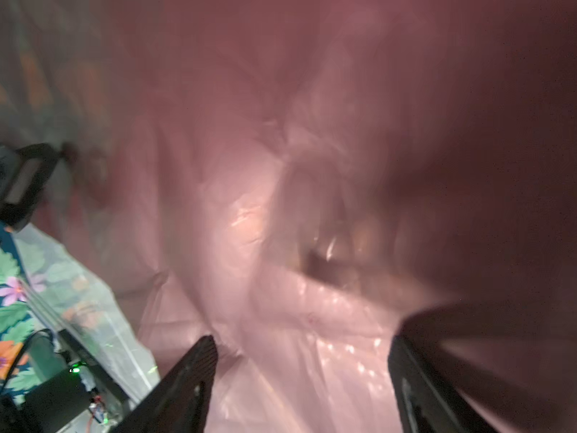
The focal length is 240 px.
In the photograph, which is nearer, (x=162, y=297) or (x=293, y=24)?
(x=293, y=24)

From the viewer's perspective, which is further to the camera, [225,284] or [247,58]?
[225,284]

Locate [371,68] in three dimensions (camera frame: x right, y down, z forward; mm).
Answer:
(26, -43, 72)

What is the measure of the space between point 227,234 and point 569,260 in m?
0.127

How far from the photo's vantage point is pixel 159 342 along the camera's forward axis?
22.9 cm

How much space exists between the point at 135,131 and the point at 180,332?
0.469 feet

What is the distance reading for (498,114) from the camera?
6.0 centimetres

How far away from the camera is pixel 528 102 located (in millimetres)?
56

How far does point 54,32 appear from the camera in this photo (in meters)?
0.170

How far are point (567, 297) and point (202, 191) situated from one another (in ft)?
0.472

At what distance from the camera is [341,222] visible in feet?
0.310

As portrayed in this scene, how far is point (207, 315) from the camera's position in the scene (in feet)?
0.548

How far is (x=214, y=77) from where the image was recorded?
0.341 feet

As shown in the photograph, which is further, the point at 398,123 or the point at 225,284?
the point at 225,284

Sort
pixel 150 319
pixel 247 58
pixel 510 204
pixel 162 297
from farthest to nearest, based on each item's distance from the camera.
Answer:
pixel 150 319
pixel 162 297
pixel 247 58
pixel 510 204

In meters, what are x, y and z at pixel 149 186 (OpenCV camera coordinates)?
(-0.087, -0.018, 0.156)

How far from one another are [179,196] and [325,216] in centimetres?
9.0

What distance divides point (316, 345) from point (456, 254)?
0.078 m

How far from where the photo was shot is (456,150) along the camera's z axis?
67mm

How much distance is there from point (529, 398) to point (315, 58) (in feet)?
0.418

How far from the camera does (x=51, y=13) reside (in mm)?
166

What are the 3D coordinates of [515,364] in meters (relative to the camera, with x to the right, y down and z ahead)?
(0.074, 0.045, 0.076)

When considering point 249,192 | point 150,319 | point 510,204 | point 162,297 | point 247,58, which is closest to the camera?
point 510,204
